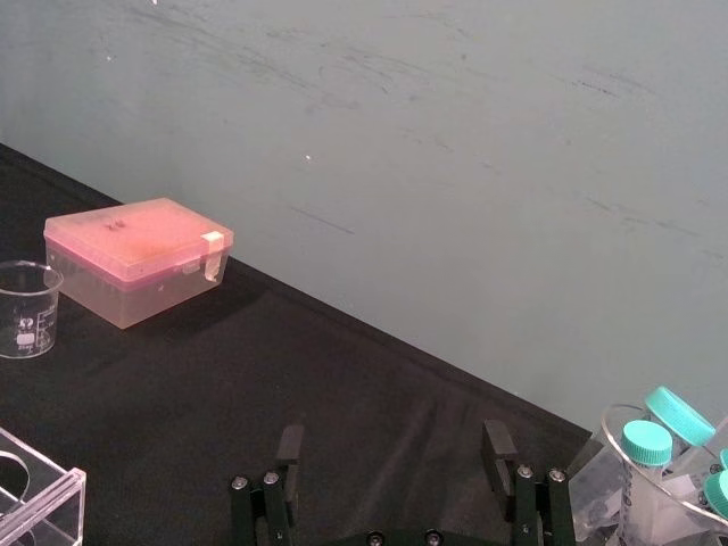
In this image, the depth of the spot at (613, 367) is roughly 66.4 centimeters.
Along the camera's viewing axis, the spot at (54, 193) is 47.3 centimeters out.
The spot at (436, 400) has a depth from the camera of 37.4 centimeters.
From the viewpoint of this photo, the spot at (390, 399) is 35.7 centimeters away.
The camera is separated from the spot at (567, 460) by 36.1 centimeters.
As the crow flies, the spot at (54, 193) to the spot at (567, 460) is 56.2 centimeters.
The vector from the spot at (315, 451) to the spot at (613, 367) has a length of 54.8 centimeters.
